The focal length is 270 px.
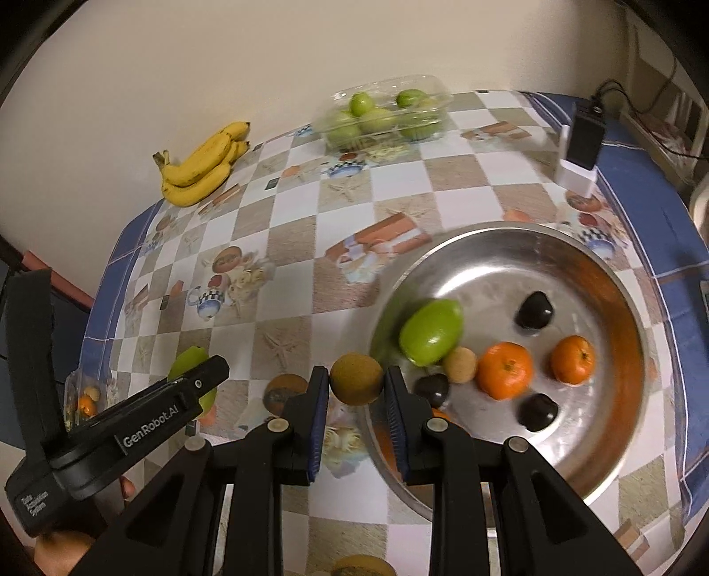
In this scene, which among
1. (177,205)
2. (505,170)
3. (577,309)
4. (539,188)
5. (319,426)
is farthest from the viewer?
(177,205)

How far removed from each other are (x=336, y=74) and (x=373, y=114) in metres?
0.140

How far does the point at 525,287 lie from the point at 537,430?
0.116m

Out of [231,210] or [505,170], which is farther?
[231,210]

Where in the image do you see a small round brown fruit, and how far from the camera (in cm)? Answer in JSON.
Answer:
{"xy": [357, 379], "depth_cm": 11.5}

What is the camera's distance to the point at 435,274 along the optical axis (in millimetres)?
211

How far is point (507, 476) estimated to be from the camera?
57 millimetres

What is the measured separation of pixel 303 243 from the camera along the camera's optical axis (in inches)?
11.45

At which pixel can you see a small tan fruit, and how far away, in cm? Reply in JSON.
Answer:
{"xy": [461, 364], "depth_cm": 17.3}

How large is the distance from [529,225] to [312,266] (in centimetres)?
21.0

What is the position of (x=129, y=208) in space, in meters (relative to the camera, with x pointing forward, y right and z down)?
(0.543, -0.641, -0.275)

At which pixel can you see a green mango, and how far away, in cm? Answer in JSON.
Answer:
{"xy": [431, 332], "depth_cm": 18.0}

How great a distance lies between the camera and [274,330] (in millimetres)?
260

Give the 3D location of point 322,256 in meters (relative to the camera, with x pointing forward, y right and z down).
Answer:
(0.275, -0.031, -0.050)

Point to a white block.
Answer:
[575,179]

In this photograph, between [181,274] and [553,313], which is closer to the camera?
[553,313]

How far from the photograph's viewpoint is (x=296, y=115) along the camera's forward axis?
15.93 inches

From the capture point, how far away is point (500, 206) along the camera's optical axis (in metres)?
0.234

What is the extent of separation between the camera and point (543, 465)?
53 mm

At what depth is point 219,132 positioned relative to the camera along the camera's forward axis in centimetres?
39.3

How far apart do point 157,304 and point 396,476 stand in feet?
1.342
